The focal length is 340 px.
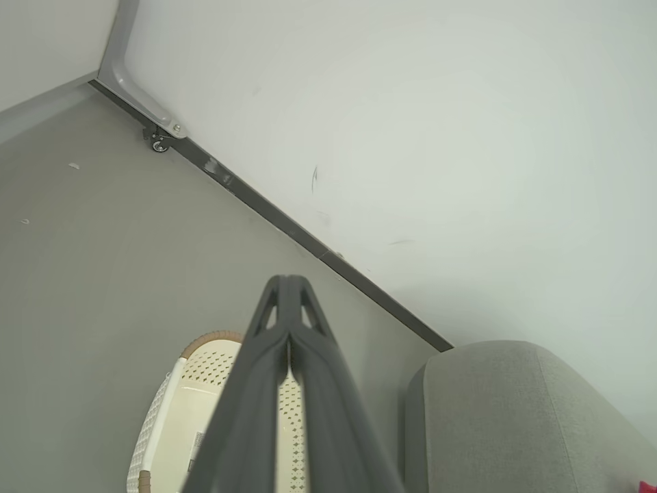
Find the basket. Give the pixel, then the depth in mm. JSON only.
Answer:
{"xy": [199, 411], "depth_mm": 503}

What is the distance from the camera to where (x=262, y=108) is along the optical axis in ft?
2.466

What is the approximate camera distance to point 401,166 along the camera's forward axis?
0.778 meters

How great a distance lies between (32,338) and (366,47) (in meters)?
0.746

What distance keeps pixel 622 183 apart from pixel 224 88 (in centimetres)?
86.1

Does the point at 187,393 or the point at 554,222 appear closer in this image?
the point at 187,393

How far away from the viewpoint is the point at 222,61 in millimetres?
703

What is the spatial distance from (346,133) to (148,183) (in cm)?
45.5

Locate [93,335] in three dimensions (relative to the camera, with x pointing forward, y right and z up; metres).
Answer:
(0.475, -0.367, -0.139)

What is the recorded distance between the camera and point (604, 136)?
669mm

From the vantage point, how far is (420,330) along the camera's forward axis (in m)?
1.086

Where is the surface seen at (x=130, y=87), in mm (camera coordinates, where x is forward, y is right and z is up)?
(718, -448, 362)

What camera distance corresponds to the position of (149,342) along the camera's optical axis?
1.728 ft

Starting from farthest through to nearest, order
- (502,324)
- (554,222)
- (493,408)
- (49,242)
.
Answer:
(502,324)
(554,222)
(493,408)
(49,242)

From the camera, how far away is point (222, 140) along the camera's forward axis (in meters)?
0.809

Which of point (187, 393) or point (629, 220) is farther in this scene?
point (629, 220)

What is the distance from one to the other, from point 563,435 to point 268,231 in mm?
729

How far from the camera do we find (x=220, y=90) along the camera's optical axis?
739 mm
